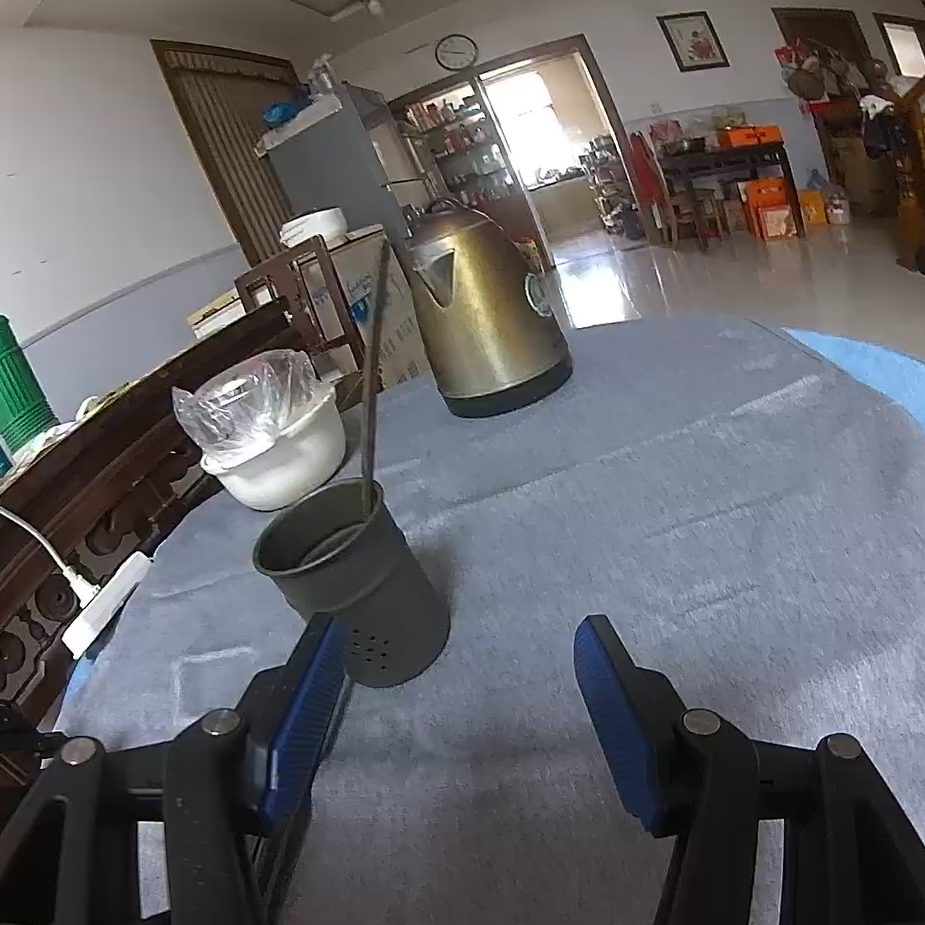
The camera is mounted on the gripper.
### Which of the two, the brass-coloured kettle at pixel (x=493, y=338) or the plastic bag at pixel (x=235, y=417), is physically smaller?
plastic bag

### The white bowl at pixel (x=304, y=454) is fixed in place; which horizontal direction should the brass-coloured kettle at pixel (x=493, y=338) be shifted to reach it?
left

### Tell me whether the dark holder cup at pixel (x=350, y=567) is left or right of the brass-coloured kettle at pixel (x=493, y=338) in the image.
left

### quick depth q: does the white bowl at pixel (x=304, y=454) need to go farther from the cam or closer to the cam to get to the dark holder cup at pixel (x=350, y=567)?
closer

### Is the 0.03 meters opening of the gripper too small for the dark holder cup at pixel (x=350, y=567)? (Y/N)
Y

### Okay, so there's the brass-coloured kettle at pixel (x=493, y=338). Is the dark holder cup at pixel (x=350, y=567) farther from the camera than that, or closer?
closer

### Looking at this image, is the plastic bag at pixel (x=235, y=417) placed to the right or the left of the brass-coloured kettle at pixel (x=493, y=338)?
left

### Moving the dark holder cup at pixel (x=350, y=567) toward the brass-coloured kettle at pixel (x=493, y=338): up or down, as seen in the picture?
up

